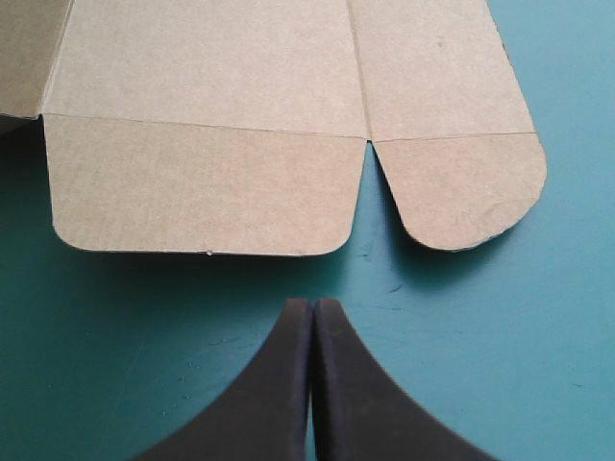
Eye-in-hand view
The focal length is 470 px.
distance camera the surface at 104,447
20.0 cm.
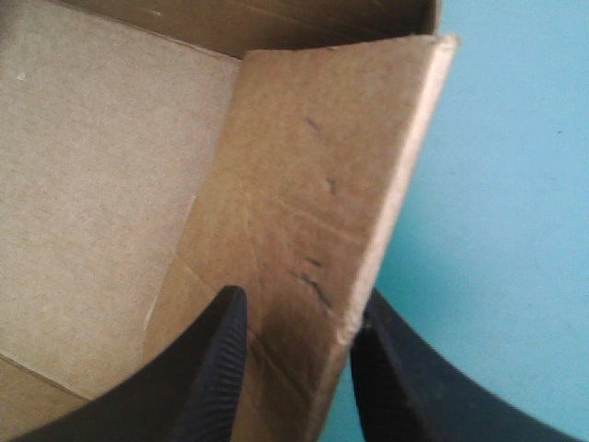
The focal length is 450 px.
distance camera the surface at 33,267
22.1 cm.
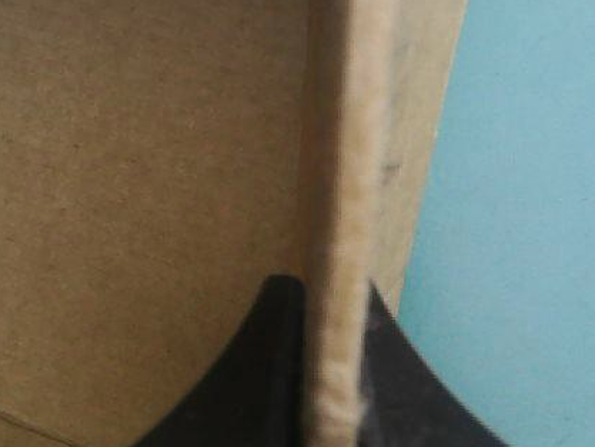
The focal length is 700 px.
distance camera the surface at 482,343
36.2 cm.
